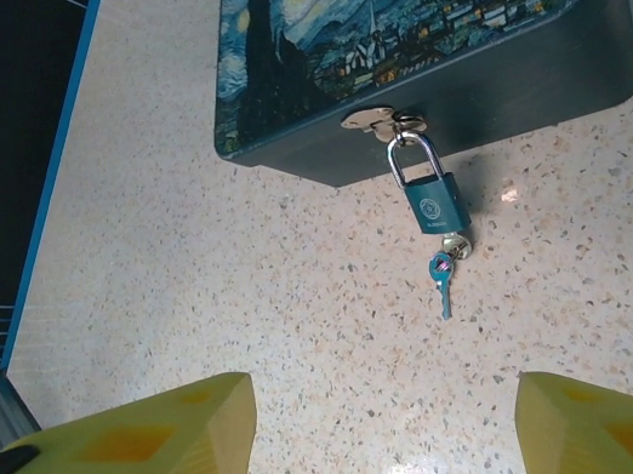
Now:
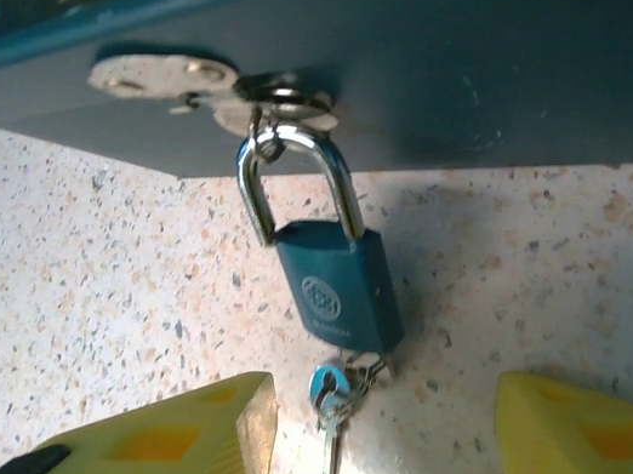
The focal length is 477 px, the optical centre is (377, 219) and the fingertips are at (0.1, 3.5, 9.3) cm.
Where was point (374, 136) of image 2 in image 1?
[442, 131]
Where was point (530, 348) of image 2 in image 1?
[532, 216]
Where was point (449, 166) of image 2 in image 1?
[480, 144]
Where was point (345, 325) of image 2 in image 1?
[443, 219]
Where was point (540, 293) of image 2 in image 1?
[533, 191]
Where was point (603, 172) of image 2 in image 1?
[551, 129]
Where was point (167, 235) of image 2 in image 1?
[334, 220]
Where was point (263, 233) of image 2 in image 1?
[400, 182]
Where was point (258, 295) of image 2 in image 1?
[394, 235]
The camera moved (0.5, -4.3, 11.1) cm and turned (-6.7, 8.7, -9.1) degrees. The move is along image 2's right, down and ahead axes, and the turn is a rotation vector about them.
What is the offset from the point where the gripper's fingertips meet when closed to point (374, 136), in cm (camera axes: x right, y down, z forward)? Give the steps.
In image 1: (442, 131)
Lens distortion: small
With the camera's turn undone = (442, 131) rotated by (6.7, -8.7, 9.1) degrees = (388, 79)
Parallax in y = 79 - 136 = -57 px
Pixels from centre = 79 - 219 = -140 px
Depth = (focal length · move down - pixels from centre · move ahead) / parallax = (477 · (-4.3) - (-140) · 11.1) / (-57) = (-2051.1 - (-1554)) / (-57) = -497.1 / (-57) = 8.7 cm
Right of the camera = (x - centre x) · depth / focal length = (374 - 377) · 8.7 / 477 = -0.1 cm
Down from the camera = (y - centre y) · depth / focal length = (136 - 219) · 8.7 / 477 = -1.5 cm
From the fingertips = (right, down, depth) - fingertips = (-0.1, -1.5, 8.7) - (0.1, 3.5, 9.3) = (-0.2, -5.0, -0.6) cm
Between the fingers? no
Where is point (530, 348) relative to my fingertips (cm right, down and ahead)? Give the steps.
In image 1: (532, 216)
Lens distortion: small
With the camera's turn undone = (532, 216) rotated by (6.7, -8.7, 9.1) degrees = (459, 179)
Parallax in y = 179 - 348 = -169 px
Pixels from centre = 179 - 219 = -40 px
Depth = (focal length · move down - pixels from centre · move ahead) / parallax = (477 · (-4.3) - (-40) · 11.1) / (-169) = (-2051.1 - (-444)) / (-169) = -1607.1 / (-169) = 9.5 cm
Right of the camera = (x - centre x) · depth / focal length = (530 - 377) · 9.5 / 477 = 3.0 cm
Down from the camera = (y - centre y) · depth / focal length = (348 - 219) · 9.5 / 477 = 2.6 cm
From the fingertips = (right, down, depth) - fingertips = (3.0, 2.6, 9.5) - (0.1, 3.5, 9.3) = (2.9, -0.9, 0.2) cm
Between the fingers? maybe
